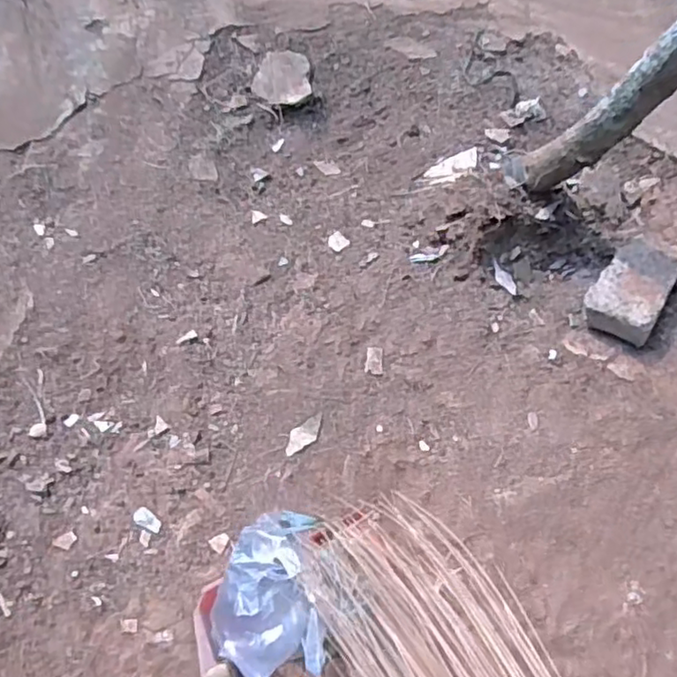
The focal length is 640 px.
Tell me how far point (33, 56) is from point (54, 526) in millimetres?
1009

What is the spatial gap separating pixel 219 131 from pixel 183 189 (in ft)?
0.590

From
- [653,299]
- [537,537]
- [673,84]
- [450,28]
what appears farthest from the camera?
[450,28]

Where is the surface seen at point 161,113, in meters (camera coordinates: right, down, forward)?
(-0.374, -0.477, 1.351)

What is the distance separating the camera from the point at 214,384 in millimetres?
1101

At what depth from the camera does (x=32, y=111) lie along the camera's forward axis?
1.321m

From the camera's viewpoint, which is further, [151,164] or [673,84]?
[151,164]

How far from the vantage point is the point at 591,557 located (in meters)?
0.983

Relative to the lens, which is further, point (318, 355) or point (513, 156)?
point (513, 156)

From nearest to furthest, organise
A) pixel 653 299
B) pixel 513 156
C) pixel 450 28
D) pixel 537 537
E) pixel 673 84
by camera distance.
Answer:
pixel 673 84
pixel 537 537
pixel 653 299
pixel 513 156
pixel 450 28

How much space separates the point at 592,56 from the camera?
152.6cm

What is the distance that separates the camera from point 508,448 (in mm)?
1055

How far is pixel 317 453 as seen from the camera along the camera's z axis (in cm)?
105.0

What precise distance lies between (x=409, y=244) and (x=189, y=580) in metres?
0.707

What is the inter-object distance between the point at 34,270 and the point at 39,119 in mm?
358

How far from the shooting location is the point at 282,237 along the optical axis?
1240 millimetres

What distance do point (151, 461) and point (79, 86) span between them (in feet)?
2.745

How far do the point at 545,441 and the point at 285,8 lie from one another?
1172mm

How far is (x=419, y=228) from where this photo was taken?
1.260 meters

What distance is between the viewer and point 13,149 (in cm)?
128.3

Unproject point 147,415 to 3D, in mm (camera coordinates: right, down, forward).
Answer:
(-322, 130, 1080)

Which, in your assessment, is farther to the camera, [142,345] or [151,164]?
[151,164]

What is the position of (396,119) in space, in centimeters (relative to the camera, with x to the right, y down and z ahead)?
(13.4, -50.2, 145.9)
